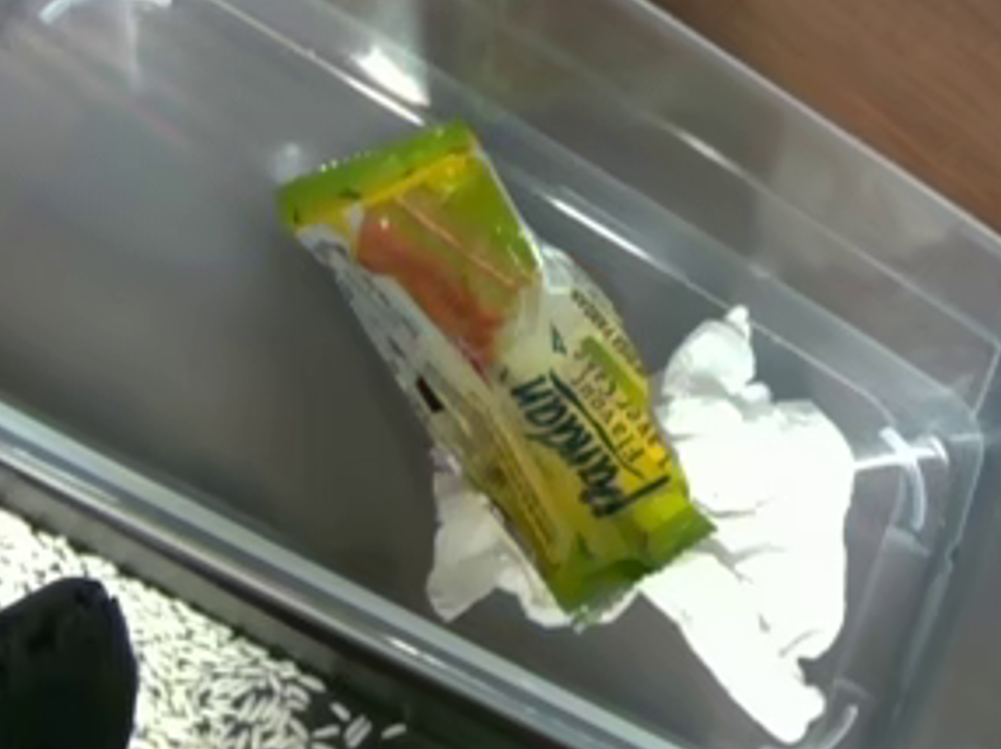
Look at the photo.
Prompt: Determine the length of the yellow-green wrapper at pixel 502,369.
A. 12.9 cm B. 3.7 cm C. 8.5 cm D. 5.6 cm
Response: A. 12.9 cm

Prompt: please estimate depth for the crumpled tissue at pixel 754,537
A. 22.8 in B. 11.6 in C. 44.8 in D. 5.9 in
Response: B. 11.6 in

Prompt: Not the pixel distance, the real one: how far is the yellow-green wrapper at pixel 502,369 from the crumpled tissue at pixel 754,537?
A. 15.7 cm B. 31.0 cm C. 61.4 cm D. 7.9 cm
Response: D. 7.9 cm

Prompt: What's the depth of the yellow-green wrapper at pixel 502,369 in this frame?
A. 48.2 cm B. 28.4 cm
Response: B. 28.4 cm

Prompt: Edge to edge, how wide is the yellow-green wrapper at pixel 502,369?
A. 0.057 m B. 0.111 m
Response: A. 0.057 m

